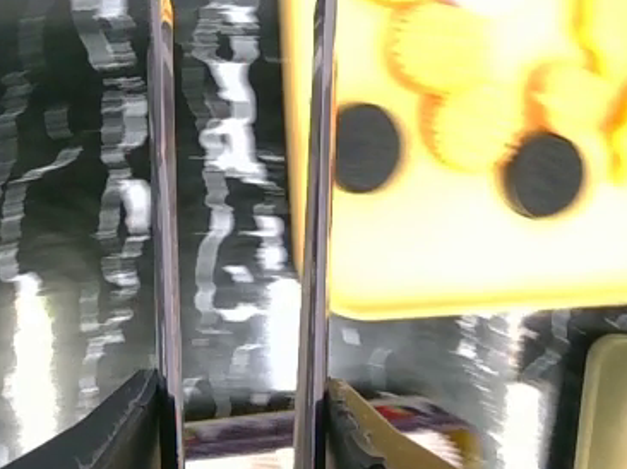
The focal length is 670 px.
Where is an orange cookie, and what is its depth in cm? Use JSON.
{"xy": [439, 48], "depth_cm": 33.7}
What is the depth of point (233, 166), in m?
0.348
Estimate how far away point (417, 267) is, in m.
0.361
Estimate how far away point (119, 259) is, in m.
0.346
